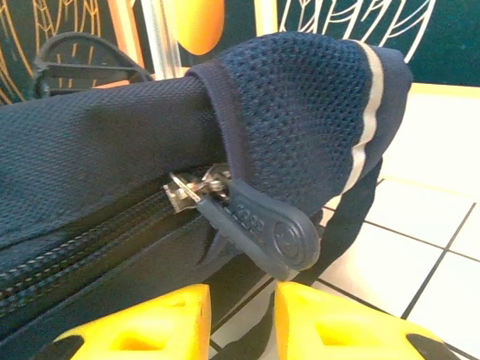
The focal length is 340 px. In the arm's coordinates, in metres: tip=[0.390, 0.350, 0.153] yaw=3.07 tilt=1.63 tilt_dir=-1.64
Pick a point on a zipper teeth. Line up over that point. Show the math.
Zipper teeth: pixel (63, 249)
Going straight down, the gripper lands at: (243, 301)
Offset right in the image ≈ -0.039 m
Offset up in the image ≈ -0.008 m, after correcting for the viewing angle (in raw pixels, the point is above the landing spot)
Image right, in the arm's axes = (cos(yaw), sin(yaw)) = (cos(3.07), sin(3.07)) = (-0.997, 0.072)
Image up, in the arm's axes = (-sin(yaw), cos(yaw)) = (-0.072, -0.997)
Move = offset right × image right + offset up × image up = -0.039 × (-0.997, 0.072) + (-0.008) × (-0.072, -0.997) = (0.039, 0.005) m
Goal = tip + move = (0.390, 0.350) + (0.039, 0.005) = (0.429, 0.355) m
Length of the move = √(0.039² + 0.005²) = 0.039 m
Already lined up (within 0.02 m)? 0.039 ≥ 0.02, so no
